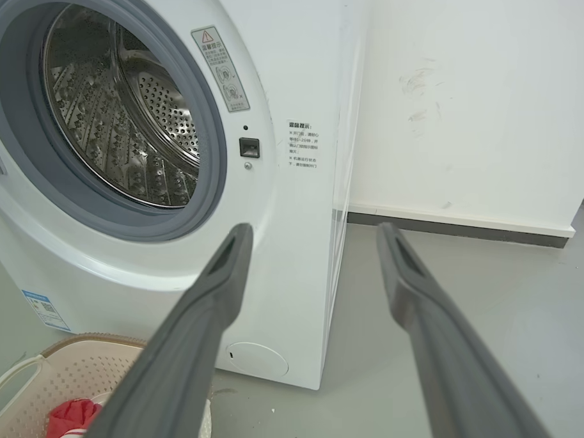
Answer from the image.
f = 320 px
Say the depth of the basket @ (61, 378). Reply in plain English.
The depth of the basket @ (61, 378) is 548 mm.
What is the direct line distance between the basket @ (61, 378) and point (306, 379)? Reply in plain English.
Straight-line distance, the basket @ (61, 378) to point (306, 379): 423 mm.
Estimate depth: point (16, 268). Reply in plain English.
The depth of point (16, 268) is 600 mm.
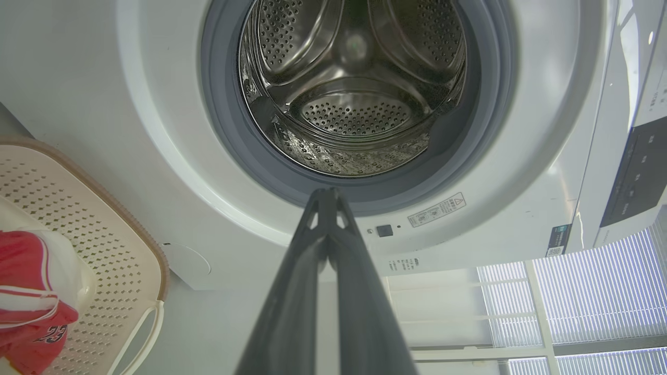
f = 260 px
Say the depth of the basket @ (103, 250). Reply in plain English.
The depth of the basket @ (103, 250) is 399 mm.
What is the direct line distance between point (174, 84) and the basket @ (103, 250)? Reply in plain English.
Straight-line distance, point (174, 84) to the basket @ (103, 250): 300 mm.
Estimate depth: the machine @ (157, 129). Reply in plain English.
The depth of the machine @ (157, 129) is 341 mm.
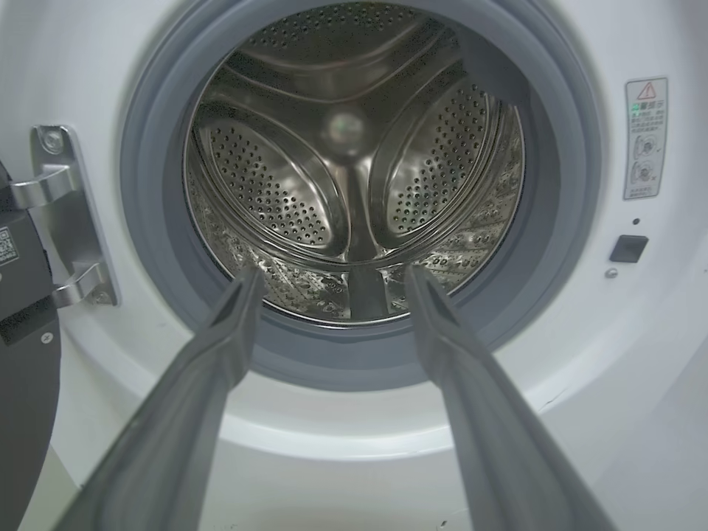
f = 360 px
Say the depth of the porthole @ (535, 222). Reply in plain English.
The depth of the porthole @ (535, 222) is 298 mm.
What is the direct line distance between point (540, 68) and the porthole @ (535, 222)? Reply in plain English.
Straight-line distance, point (540, 68) to the porthole @ (535, 222): 123 mm.
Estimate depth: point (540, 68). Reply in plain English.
The depth of point (540, 68) is 214 mm.
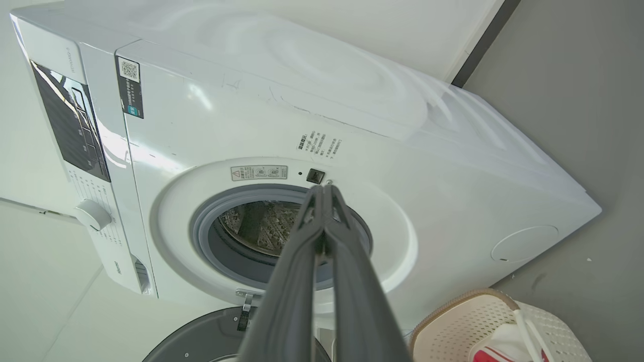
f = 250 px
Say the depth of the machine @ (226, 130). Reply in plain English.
The depth of the machine @ (226, 130) is 296 mm.
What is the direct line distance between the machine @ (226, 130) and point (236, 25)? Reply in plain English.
Straight-line distance, the machine @ (226, 130) to point (236, 25): 263 mm.
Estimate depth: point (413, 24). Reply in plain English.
The depth of point (413, 24) is 738 mm.
